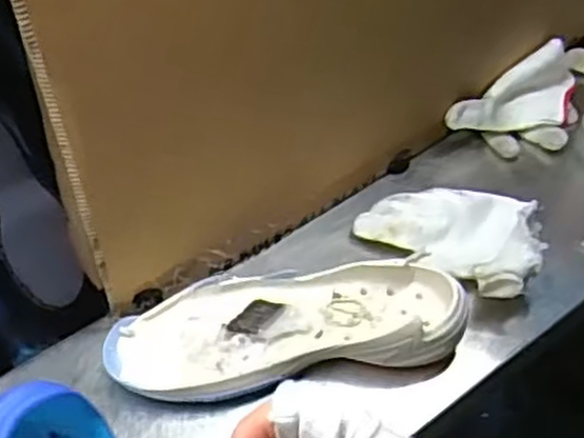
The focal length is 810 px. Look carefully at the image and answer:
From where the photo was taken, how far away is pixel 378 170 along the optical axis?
31.68 inches

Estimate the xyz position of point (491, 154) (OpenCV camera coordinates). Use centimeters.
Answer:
(20.8, -6.7, 85.1)

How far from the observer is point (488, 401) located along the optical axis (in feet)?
4.07

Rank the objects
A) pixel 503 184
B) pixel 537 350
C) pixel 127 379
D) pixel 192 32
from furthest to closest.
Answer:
1. pixel 537 350
2. pixel 503 184
3. pixel 192 32
4. pixel 127 379

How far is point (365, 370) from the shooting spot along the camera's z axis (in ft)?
2.18

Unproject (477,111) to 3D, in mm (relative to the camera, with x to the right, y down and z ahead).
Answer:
(186, -108, 821)

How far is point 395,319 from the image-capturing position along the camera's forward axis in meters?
0.67

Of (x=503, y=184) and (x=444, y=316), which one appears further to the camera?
(x=503, y=184)

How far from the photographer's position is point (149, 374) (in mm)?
636

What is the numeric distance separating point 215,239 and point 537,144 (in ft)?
1.19

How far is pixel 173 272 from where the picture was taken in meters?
0.68

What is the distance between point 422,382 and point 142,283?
0.800 ft

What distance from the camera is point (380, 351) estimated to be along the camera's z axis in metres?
0.64

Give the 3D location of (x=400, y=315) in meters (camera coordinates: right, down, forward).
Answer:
(0.090, 0.080, 0.675)

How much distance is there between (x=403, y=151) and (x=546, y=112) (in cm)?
17.2

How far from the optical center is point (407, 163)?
32.25 inches

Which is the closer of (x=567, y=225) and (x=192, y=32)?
(x=192, y=32)

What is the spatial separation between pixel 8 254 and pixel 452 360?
0.42 meters

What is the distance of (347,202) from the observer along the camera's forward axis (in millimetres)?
783

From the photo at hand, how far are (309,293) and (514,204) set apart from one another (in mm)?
221

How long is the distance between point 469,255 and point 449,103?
6.71 inches

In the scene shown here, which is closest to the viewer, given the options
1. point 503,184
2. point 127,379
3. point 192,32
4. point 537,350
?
point 127,379
